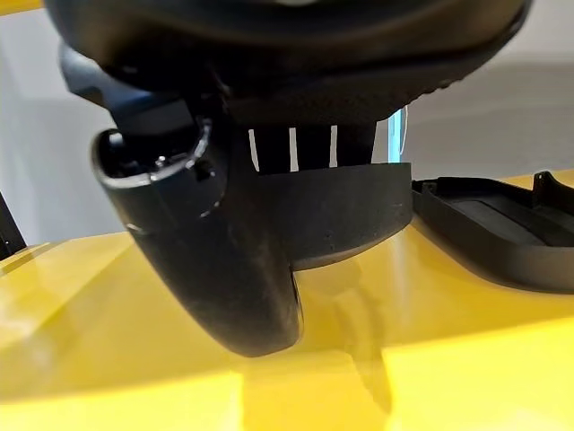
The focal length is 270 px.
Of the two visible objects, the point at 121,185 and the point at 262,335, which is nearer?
the point at 121,185

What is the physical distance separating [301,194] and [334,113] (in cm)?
2.4

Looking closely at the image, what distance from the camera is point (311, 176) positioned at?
8.3 cm

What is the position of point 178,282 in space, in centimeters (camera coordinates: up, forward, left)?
(-1.4, 6.8, 2.7)

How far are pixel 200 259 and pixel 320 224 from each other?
38mm

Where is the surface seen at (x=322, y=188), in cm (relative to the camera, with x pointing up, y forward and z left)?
(1.1, 8.4, -1.1)

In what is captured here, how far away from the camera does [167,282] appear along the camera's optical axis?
7.1 centimetres

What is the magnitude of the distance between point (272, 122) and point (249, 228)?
0.031 metres

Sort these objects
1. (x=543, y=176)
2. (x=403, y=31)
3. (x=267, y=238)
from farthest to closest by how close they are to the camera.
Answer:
1. (x=543, y=176)
2. (x=267, y=238)
3. (x=403, y=31)

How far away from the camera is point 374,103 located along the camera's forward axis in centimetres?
6.9

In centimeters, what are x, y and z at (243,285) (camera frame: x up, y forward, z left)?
(-1.6, 7.0, 1.1)

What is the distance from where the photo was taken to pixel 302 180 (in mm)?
82

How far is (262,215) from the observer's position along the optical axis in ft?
0.238

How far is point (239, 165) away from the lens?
0.066 m

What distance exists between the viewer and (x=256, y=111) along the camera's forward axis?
67 mm

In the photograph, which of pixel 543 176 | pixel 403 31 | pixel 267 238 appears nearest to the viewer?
pixel 403 31

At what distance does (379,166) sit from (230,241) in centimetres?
5.5

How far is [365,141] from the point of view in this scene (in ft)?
0.341

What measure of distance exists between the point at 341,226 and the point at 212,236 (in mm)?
42

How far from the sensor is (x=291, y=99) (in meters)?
0.063

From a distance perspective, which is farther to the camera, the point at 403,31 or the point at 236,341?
the point at 236,341

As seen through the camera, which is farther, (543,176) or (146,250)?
(543,176)
